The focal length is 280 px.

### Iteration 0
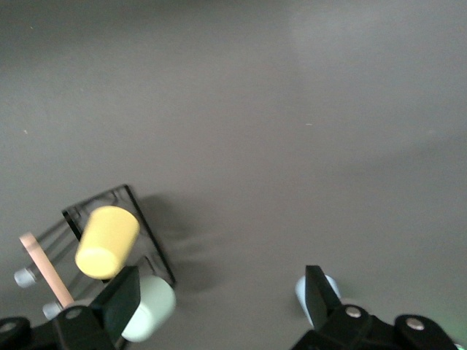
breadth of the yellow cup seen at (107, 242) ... 69 mm.
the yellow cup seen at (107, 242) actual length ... 105 mm.

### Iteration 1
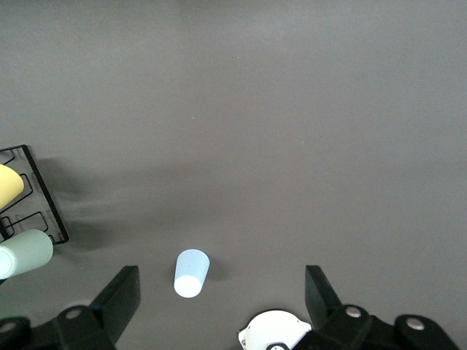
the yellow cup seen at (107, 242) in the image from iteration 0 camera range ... 387 mm.
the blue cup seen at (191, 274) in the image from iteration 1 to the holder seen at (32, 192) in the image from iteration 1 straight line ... 382 mm.
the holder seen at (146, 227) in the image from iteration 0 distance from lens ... 533 mm.
